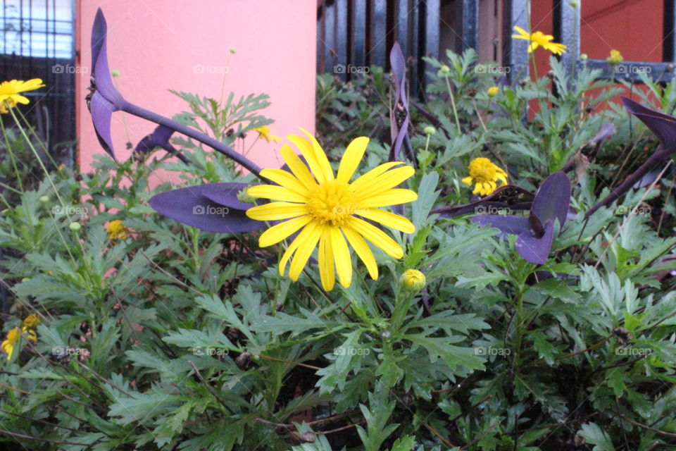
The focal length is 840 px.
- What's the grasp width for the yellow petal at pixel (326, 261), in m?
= 0.004
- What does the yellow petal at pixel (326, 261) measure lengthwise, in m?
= 0.021
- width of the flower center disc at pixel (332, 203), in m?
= 0.016
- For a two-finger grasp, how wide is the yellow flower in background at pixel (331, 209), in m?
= 0.055
